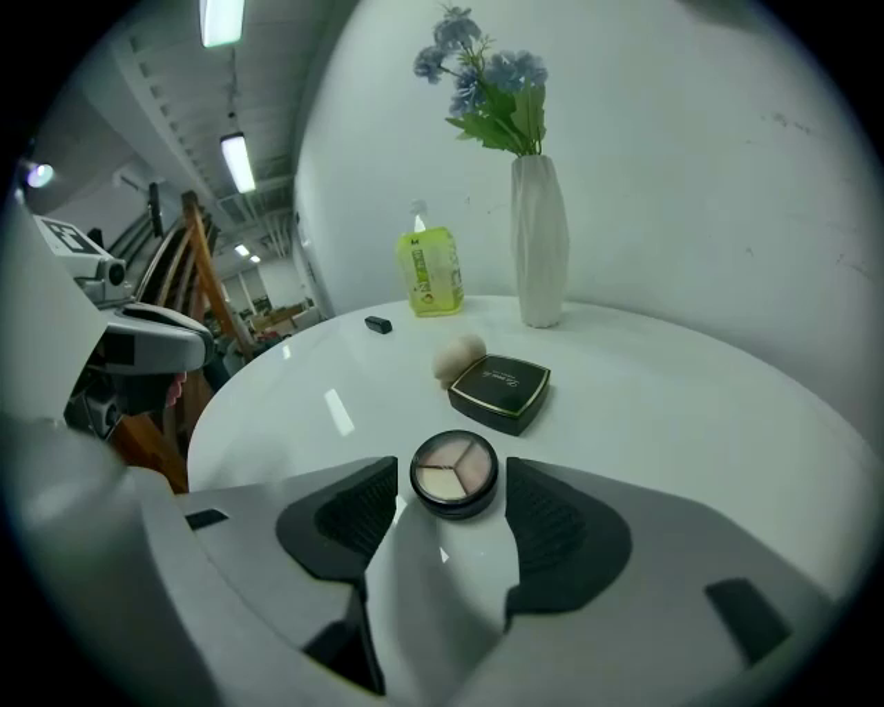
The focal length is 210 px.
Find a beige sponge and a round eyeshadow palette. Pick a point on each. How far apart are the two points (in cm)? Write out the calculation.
Beige sponge: pixel (457, 355), depth ≈ 19.1 cm
Round eyeshadow palette: pixel (452, 472), depth ≈ 10.9 cm
Gap across the image ≈ 6.7 cm
Depth gap = 19.1 − 10.9 = 8.2 cm
Distance = √(gap across the image² + depth gap²) = √(6.7² + 8.2²) = 10.6 cm
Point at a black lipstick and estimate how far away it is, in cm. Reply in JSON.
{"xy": [379, 325], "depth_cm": 36.0}
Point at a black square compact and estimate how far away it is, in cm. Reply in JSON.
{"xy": [499, 390], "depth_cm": 15.5}
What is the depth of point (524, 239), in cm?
21.8
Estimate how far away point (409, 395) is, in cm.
20.1
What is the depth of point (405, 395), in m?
0.202
